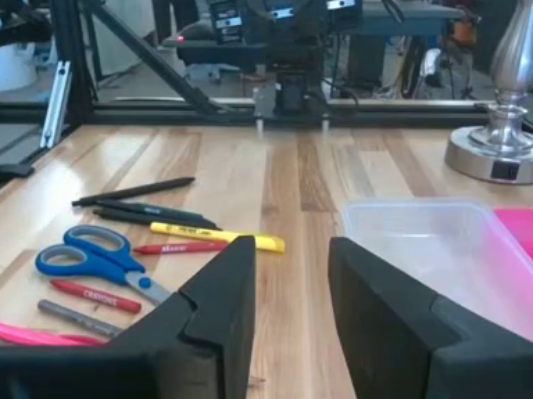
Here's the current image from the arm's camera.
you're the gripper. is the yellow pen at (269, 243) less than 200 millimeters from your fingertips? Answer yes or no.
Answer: no
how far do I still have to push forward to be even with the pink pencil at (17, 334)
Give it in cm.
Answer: 16.2 centimeters along the approach axis.
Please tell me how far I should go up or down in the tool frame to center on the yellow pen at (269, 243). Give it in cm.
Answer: Shift 15.1 centimeters down.
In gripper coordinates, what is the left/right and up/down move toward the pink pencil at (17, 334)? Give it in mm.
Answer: It's 176 millimeters left and 161 millimeters down.
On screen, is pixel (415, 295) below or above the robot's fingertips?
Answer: In the photo, pixel (415, 295) is below the robot's fingertips.
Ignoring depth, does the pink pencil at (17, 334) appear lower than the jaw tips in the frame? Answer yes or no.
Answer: Yes.
